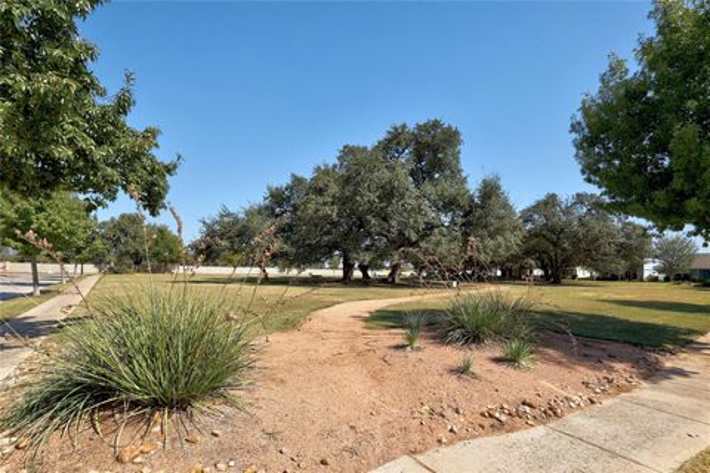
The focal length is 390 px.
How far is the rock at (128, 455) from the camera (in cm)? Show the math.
Edges: (116, 458), (140, 449)
Actual size ≈ 18.2 cm
Apparent size = sqrt((140 - 116)^2 + (458 - 449)^2) = 26 px
Depth = focal length * actual size / apparent size = 390 * 18.2 / 26 = 273.0 cm
